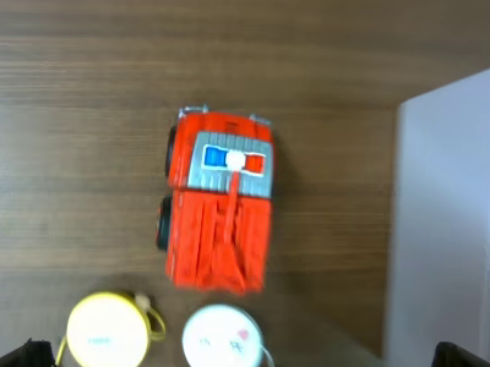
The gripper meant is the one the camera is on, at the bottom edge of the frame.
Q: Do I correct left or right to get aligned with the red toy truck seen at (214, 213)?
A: Should be left.
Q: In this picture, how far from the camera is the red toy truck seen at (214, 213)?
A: Around 190 millimetres.
